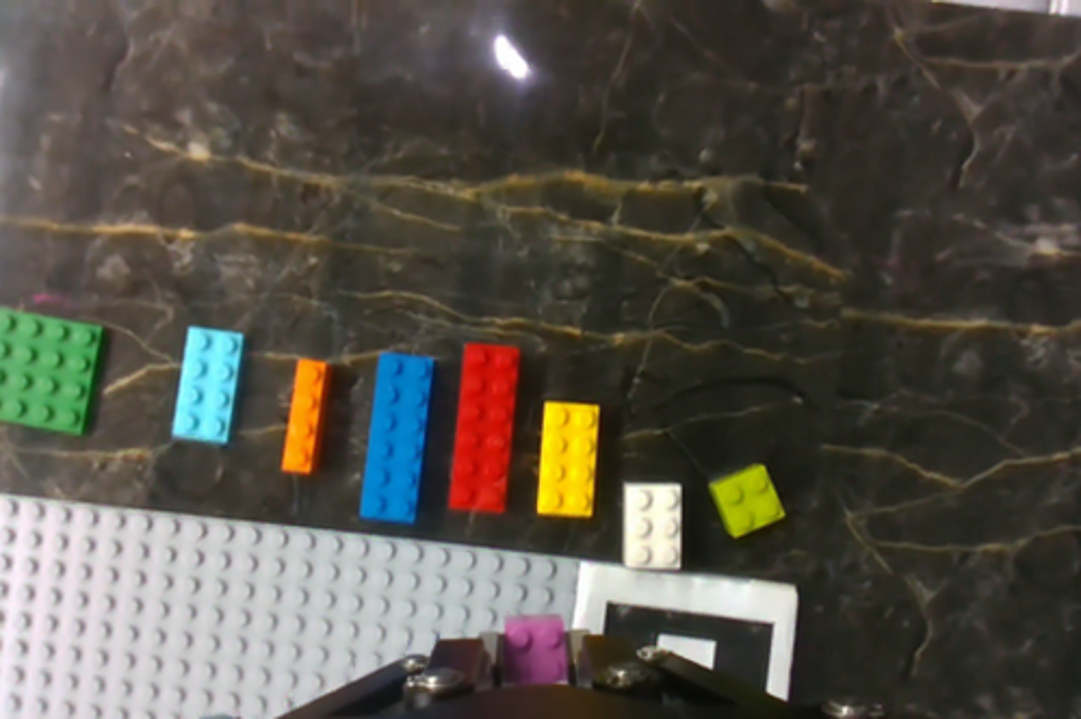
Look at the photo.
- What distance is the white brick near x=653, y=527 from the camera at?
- About 28.6 centimetres
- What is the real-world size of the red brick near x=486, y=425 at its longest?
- About 4.9 centimetres
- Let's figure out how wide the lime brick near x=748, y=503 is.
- About 1.8 centimetres
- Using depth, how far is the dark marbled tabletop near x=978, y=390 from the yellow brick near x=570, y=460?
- About 12.6 centimetres
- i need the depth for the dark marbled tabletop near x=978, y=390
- About 29.7 centimetres
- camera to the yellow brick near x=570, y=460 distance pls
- About 28.6 centimetres
